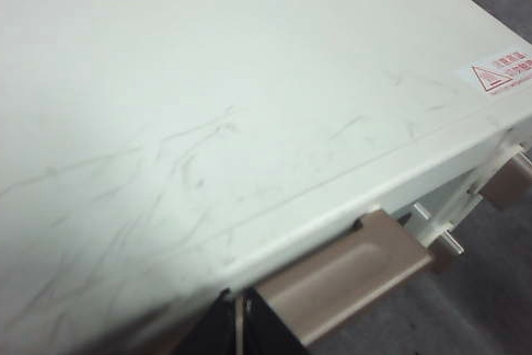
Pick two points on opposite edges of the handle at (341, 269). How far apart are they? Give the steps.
True span ≈ 2.3 cm
Opposite edges: (326, 246), (365, 305)
Span in pixels = √((365 − 326)² + (305 − 246)²) = 71 px
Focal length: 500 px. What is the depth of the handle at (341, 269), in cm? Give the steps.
Distance from the camera = focal length × true span ÷ span in pixels = 500 × 2.3 ÷ 71 = 16.2 cm
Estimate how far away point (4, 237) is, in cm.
14.0
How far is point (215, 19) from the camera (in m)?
0.22
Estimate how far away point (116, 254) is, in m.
0.14
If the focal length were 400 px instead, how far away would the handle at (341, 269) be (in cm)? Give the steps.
Distance from the camera = focal length × true span ÷ span in pixels = 400 × 2.3 ÷ 71 = 13.0 cm
